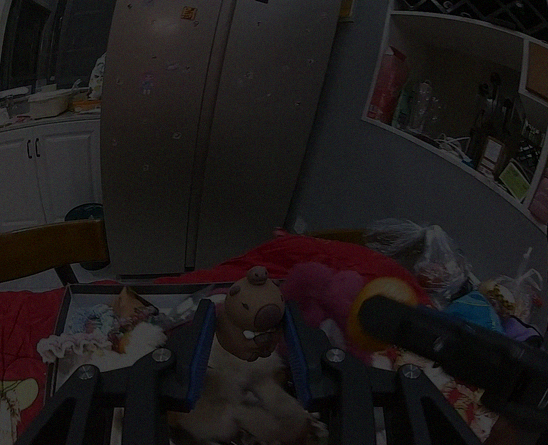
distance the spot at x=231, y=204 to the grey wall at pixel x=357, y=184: 561 mm
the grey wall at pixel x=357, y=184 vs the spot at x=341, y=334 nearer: the spot at x=341, y=334
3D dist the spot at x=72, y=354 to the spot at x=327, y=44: 1247 mm
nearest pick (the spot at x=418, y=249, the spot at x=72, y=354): the spot at x=72, y=354
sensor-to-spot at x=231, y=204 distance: 1163 mm
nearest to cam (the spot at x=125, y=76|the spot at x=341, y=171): the spot at x=125, y=76
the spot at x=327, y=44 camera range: 917 mm
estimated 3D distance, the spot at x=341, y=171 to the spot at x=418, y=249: 605 mm
